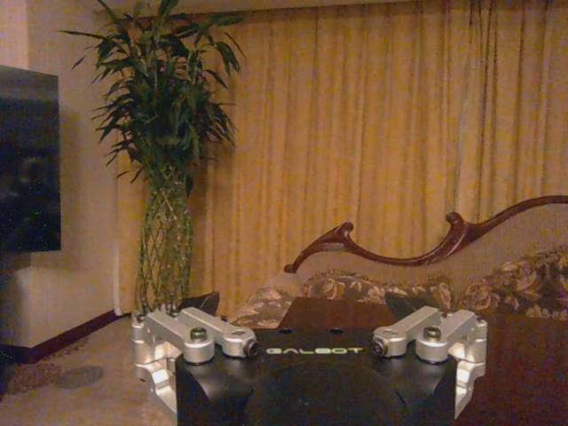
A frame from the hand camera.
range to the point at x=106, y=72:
6.7 feet
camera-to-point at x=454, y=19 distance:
7.4 feet
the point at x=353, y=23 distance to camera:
7.8 feet
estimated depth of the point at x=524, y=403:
1.4 feet
